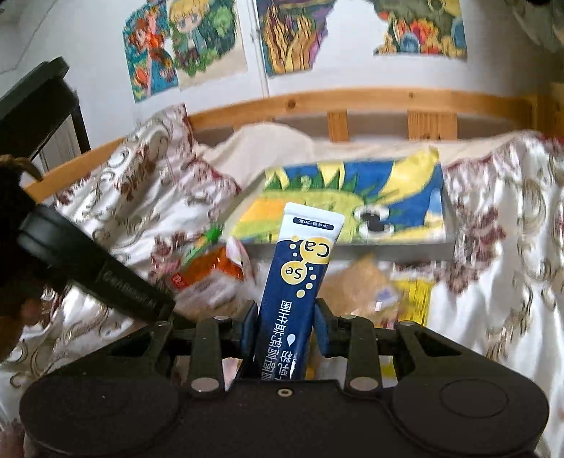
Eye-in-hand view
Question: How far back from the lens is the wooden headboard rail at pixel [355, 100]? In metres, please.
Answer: 0.551 metres.

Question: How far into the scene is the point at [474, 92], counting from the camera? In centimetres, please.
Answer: Depth: 42.9 centimetres.

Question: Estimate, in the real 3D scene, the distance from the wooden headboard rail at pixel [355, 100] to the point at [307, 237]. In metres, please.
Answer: I'd say 0.507 metres.

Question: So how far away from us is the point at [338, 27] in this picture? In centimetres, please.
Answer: Roughly 52.4 centimetres.

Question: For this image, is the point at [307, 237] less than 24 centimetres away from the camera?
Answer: yes

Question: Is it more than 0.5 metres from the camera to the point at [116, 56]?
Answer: yes

